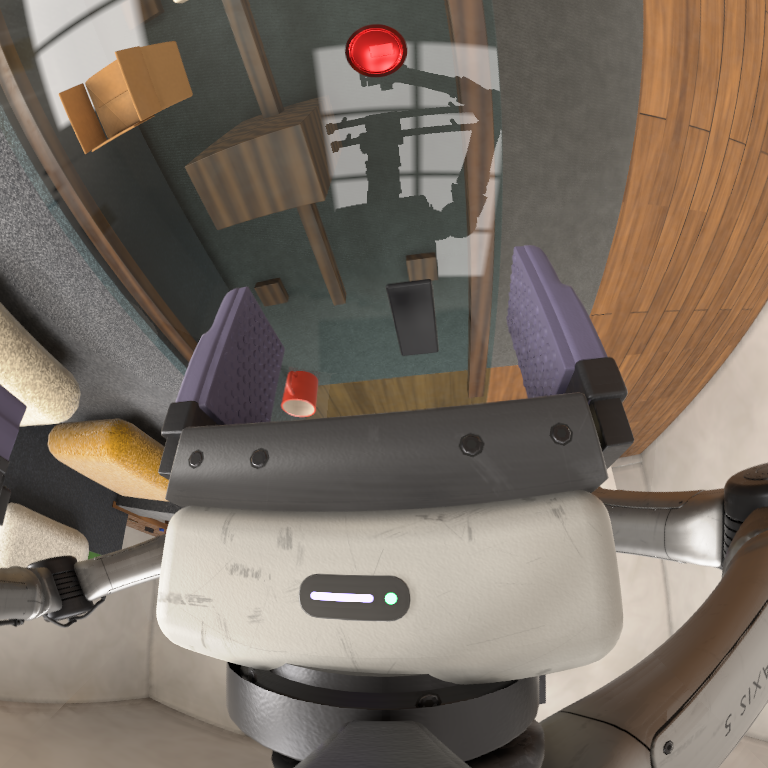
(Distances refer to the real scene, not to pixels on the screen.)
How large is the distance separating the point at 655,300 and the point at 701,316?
1.396 ft

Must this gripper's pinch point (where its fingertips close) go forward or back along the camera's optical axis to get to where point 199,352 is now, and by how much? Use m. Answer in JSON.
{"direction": "back", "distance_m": 0.025}

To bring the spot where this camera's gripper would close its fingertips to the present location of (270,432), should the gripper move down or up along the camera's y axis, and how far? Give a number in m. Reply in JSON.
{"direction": "down", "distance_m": 0.042}

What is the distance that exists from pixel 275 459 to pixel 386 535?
0.092ft

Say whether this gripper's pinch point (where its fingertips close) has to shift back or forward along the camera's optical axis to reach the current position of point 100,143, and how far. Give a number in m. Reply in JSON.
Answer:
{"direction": "forward", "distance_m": 0.146}

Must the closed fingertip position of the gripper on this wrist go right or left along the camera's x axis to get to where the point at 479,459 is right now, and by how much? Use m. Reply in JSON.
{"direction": "right", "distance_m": 0.018}

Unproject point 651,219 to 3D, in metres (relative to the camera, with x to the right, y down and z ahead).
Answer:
(0.978, -0.602, 0.914)

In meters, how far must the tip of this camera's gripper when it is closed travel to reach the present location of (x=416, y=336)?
0.649

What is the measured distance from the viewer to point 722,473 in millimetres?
1590

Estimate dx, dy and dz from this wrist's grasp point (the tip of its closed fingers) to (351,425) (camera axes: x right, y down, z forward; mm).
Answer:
(-6, 39, -58)

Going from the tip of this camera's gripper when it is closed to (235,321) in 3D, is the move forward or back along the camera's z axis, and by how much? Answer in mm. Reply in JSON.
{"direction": "back", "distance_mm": 18}

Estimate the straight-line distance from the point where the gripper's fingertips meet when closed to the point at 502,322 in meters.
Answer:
1.371

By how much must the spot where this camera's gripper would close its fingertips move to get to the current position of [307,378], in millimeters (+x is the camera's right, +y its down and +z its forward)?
(-196, 17, 754)

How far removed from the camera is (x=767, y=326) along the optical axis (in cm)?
112.3

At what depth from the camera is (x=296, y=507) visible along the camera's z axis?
0.203ft

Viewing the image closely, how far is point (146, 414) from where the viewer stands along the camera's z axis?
1175mm

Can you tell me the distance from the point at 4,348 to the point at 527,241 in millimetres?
1634

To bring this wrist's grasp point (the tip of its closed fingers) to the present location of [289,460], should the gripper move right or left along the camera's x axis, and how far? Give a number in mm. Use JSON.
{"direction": "left", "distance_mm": 19}

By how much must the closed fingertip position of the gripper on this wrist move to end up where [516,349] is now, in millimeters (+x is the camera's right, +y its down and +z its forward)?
(49, 18, -6)

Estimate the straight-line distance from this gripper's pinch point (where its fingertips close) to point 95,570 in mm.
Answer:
579
